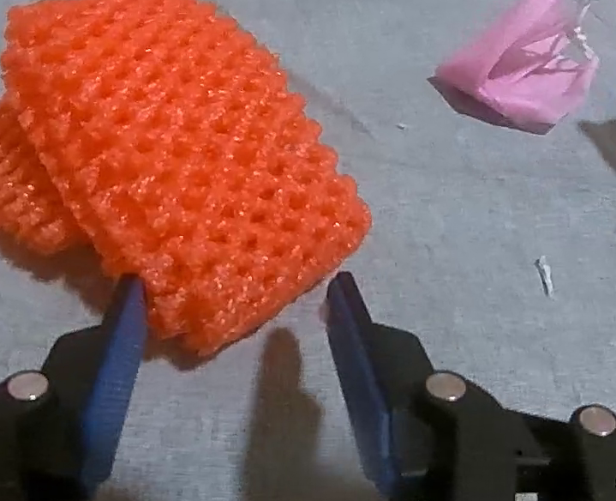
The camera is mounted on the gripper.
est. distance the point at [301, 63] to the point at [540, 62] (m) ... 0.127
the point at [470, 25] z-depth (m) ... 0.285
small white scrap (x, y) ... [543, 272]
